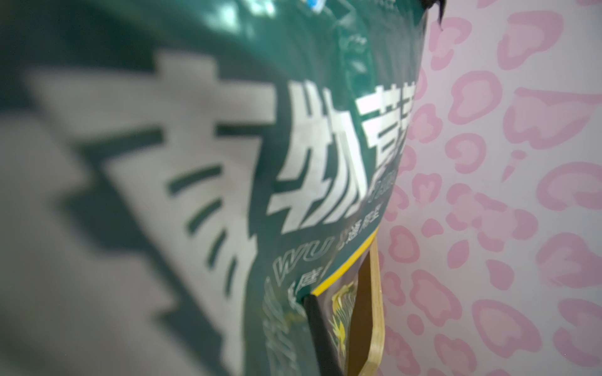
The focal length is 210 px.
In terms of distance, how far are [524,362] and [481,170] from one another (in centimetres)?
24.4

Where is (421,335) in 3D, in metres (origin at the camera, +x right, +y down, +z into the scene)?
(0.232, 0.259, 0.398)

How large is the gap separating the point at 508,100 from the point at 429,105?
0.105 meters

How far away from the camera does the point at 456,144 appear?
1.114ft

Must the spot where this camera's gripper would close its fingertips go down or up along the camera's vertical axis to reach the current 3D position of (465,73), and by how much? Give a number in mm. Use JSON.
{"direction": "up", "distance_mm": 218}

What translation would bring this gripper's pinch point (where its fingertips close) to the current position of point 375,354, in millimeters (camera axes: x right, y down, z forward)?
(68, 89, 95)

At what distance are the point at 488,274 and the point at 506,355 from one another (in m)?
0.100

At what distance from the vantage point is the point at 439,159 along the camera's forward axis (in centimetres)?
36.2

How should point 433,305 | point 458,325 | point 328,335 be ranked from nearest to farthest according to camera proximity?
point 328,335 → point 458,325 → point 433,305

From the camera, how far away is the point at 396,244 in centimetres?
43.8

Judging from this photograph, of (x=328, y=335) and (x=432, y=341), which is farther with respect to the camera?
(x=432, y=341)

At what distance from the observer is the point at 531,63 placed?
0.878ft

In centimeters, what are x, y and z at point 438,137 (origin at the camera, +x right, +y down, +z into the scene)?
(24.0, -8.2, 36.2)

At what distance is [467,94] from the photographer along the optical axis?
32.4cm

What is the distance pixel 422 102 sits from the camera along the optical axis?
38.3 centimetres

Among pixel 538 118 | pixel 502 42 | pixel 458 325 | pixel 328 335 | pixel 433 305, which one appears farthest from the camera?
pixel 433 305

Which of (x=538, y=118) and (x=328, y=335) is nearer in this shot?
(x=328, y=335)

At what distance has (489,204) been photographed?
12.01 inches

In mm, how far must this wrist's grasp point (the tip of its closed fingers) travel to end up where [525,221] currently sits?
346

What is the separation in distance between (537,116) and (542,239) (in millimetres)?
144

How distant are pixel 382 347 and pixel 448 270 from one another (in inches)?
9.29

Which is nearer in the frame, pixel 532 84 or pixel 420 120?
pixel 532 84

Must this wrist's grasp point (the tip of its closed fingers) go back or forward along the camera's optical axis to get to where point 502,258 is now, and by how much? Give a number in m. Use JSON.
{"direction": "forward", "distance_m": 0.200}

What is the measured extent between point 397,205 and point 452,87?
21.1 cm

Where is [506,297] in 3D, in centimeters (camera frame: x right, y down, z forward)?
(28.9, 14.1, 29.2)

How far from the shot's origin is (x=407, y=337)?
0.422m

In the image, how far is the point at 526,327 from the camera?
0.276 m
